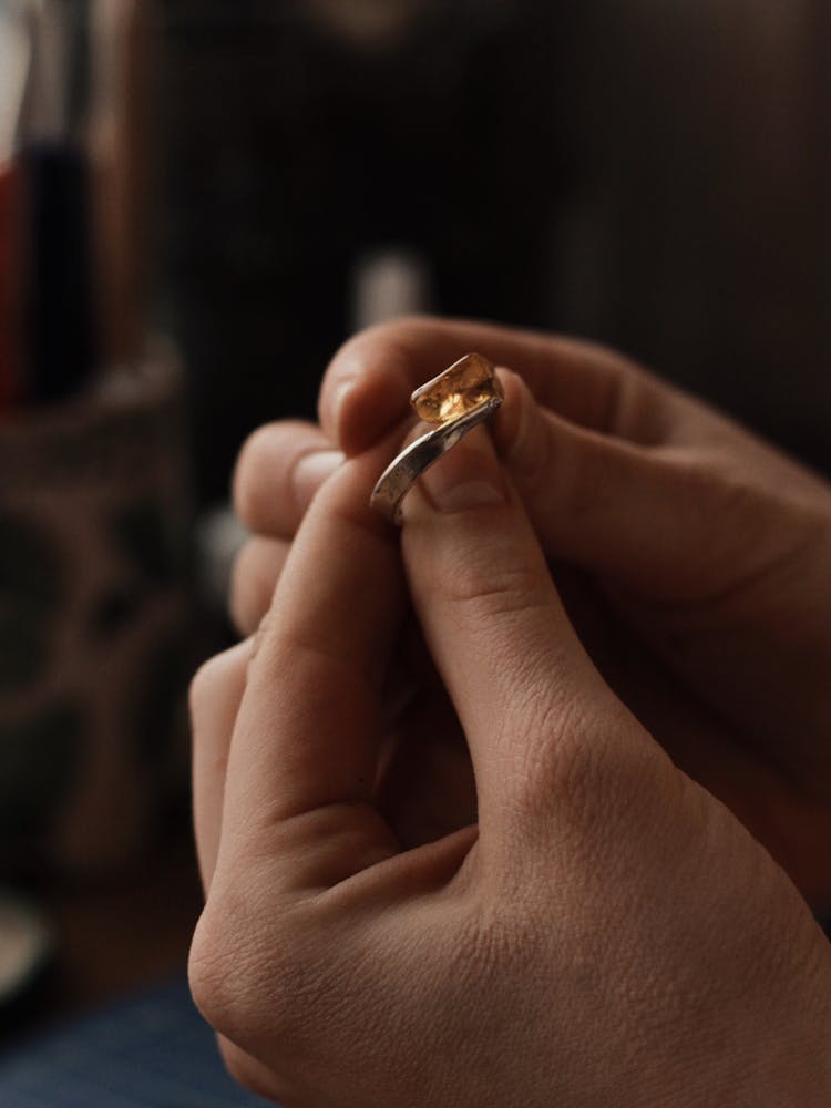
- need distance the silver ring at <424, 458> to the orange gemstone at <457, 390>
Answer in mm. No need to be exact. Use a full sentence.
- The estimated distance from the orange gemstone at <457, 390> to the silver ring at <424, 458> is 9 mm.
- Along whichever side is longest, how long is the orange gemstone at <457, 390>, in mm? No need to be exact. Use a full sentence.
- The longest visible dimension of the orange gemstone at <457, 390> is 11 mm.
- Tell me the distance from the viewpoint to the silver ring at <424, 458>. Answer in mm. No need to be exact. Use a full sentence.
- The scene depth at the silver ring at <424, 458> is 254 mm.
